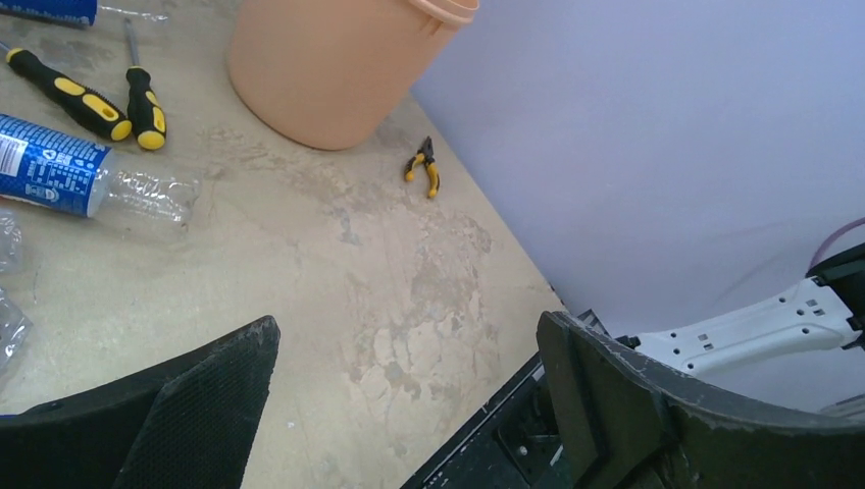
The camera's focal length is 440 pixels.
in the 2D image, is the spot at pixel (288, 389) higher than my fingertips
No.
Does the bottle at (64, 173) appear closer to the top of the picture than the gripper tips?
Yes.
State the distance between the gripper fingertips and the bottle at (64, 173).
Looks like 30.3 centimeters.
